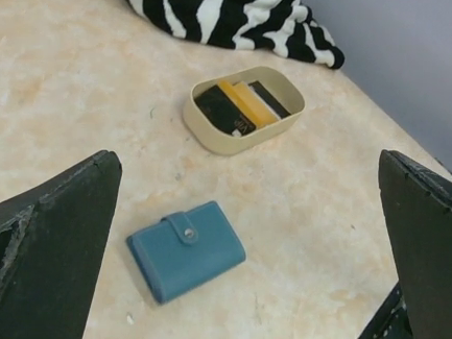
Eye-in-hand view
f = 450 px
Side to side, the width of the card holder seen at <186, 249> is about 0.105 metres.
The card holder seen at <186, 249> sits 0.451 metres from the camera.
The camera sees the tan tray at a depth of 0.572 metres.
